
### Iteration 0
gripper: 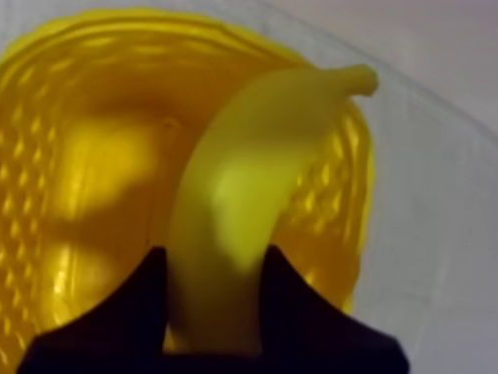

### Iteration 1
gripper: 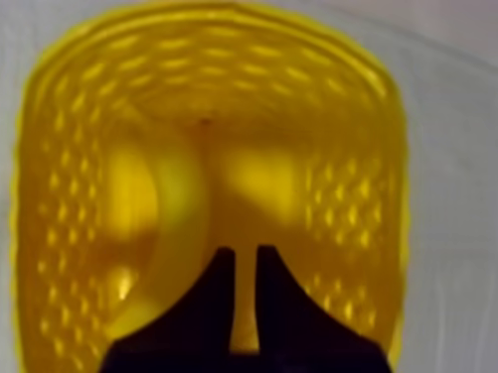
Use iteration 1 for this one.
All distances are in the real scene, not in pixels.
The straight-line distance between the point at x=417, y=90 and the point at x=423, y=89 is 0.7 centimeters.
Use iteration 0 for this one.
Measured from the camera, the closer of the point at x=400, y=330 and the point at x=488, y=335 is the point at x=400, y=330.
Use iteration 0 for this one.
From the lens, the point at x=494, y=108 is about 33.0 centimeters away.
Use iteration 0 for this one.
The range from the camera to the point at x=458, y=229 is 34.2 centimeters.
